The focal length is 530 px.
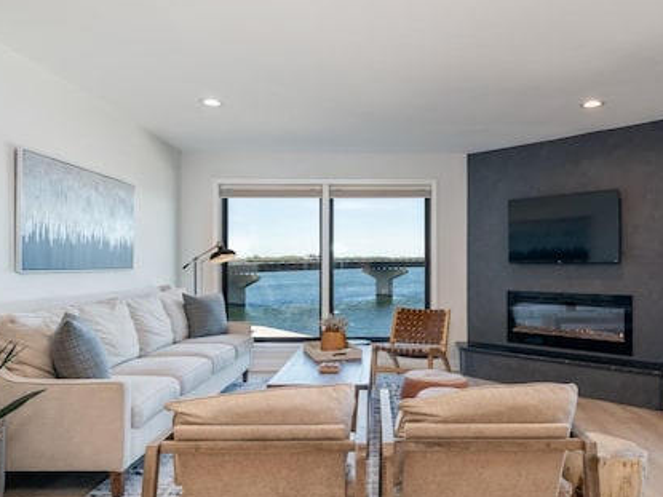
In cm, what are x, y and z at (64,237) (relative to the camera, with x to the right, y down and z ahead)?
(-182, -7, 385)

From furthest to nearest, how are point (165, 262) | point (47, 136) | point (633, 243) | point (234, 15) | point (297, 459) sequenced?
point (165, 262) → point (633, 243) → point (47, 136) → point (234, 15) → point (297, 459)

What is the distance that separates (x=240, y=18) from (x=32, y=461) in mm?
2480

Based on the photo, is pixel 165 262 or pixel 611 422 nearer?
pixel 611 422

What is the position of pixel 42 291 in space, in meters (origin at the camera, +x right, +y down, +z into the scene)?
(-1.86, 0.28, 3.66)

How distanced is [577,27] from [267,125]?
288 cm

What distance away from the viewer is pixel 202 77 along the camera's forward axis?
3.68m

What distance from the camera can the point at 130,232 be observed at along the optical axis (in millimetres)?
4826

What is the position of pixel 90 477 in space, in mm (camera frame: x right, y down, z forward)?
(-1379, 1323, 3193)

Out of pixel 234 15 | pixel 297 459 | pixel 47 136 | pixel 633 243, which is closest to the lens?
pixel 297 459

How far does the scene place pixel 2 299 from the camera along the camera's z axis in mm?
3295

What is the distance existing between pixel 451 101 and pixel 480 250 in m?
2.22

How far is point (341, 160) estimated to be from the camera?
6.00 meters

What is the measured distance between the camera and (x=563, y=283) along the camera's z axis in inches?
199

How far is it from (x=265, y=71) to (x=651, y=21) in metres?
2.26

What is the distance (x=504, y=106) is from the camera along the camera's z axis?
407 cm

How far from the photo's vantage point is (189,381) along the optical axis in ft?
12.0

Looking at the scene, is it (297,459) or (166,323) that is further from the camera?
(166,323)

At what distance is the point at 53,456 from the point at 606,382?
411 cm

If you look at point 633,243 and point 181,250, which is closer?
point 633,243

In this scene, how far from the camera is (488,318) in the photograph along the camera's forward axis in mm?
5642

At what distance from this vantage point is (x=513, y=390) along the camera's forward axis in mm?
1781

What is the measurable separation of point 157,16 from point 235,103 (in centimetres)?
143
